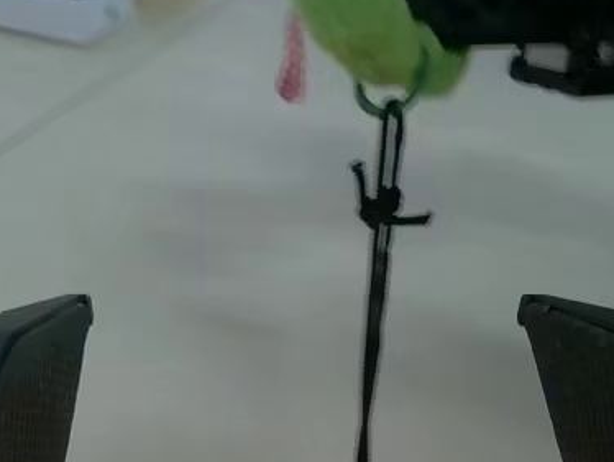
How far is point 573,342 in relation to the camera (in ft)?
0.297

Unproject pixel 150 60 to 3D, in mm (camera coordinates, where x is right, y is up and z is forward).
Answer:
(-109, 119, 450)

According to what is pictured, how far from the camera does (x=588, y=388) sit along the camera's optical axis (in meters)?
0.086

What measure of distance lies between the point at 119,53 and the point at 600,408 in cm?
43.2

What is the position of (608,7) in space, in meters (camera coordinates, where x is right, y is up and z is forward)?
(0.091, 0.068, 0.209)

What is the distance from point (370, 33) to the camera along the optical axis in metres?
0.172

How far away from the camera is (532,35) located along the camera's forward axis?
0.209 m

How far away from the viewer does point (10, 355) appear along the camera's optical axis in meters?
0.069

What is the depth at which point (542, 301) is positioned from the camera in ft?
0.332

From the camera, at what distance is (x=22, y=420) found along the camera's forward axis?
0.070 m

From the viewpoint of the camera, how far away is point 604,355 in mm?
83

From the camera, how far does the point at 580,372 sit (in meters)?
0.088

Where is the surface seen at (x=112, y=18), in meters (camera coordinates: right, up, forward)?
(-0.146, 0.159, 0.483)
